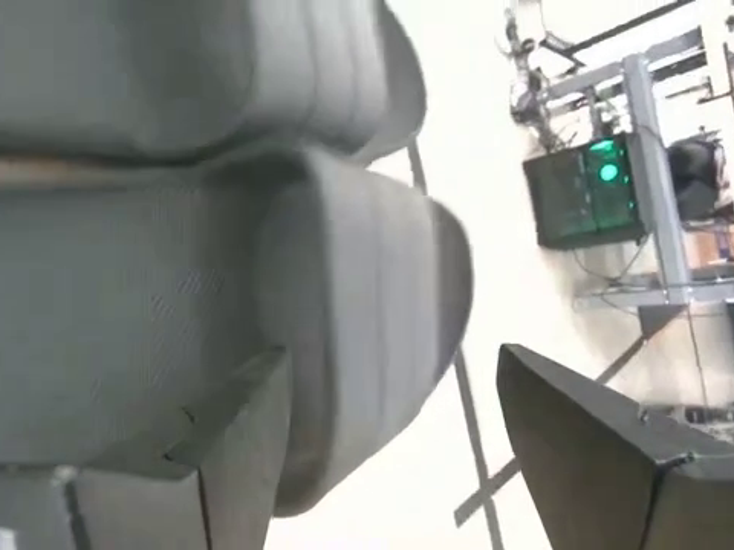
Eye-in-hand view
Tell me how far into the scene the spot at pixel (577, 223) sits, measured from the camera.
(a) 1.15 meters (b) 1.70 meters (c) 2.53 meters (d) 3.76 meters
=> c
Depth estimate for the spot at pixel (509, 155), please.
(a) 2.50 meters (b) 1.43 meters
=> a
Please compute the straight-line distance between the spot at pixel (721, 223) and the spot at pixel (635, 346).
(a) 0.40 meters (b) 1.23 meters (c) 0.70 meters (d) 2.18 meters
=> b
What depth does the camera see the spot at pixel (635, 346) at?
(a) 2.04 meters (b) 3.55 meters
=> b
